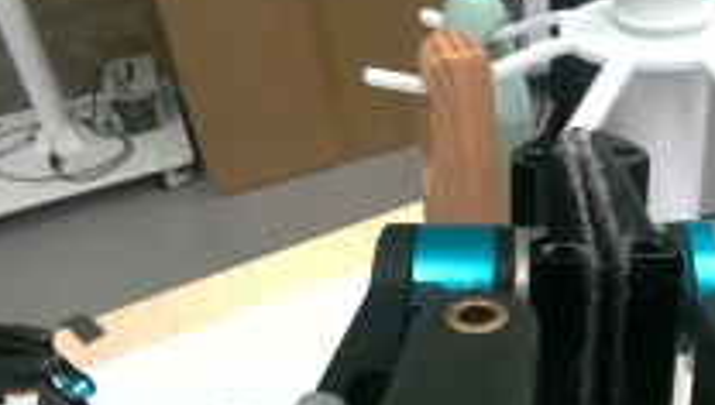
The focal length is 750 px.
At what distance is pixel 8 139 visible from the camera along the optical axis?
97.96 inches

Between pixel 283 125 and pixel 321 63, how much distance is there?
20.1 cm

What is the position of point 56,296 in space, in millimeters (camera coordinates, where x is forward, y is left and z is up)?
(1894, 681, -216)

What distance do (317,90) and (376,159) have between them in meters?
0.262

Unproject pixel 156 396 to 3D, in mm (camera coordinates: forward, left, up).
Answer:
(675, 164, -162)

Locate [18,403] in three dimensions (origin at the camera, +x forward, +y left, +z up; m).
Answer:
(0.702, 0.280, -0.169)

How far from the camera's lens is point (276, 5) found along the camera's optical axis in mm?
1954

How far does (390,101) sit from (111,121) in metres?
0.862

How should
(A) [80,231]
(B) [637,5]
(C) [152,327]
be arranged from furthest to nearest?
(A) [80,231]
(C) [152,327]
(B) [637,5]

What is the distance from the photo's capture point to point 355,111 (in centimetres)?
215.4

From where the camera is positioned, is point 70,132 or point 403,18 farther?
point 70,132

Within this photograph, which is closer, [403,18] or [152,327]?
[152,327]

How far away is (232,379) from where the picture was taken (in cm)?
67.4

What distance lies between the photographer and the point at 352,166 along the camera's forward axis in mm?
2174

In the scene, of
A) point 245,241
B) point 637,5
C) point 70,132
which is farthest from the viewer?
point 70,132

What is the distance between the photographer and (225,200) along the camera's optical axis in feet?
6.978

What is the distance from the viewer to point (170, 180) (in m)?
2.207

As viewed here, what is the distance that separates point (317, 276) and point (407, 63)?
1435 millimetres

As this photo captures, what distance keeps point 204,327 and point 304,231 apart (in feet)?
3.978

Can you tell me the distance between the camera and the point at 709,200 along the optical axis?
1793mm

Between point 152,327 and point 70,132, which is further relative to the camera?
point 70,132

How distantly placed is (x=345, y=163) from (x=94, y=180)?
2.194ft

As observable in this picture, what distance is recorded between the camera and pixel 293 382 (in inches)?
25.75
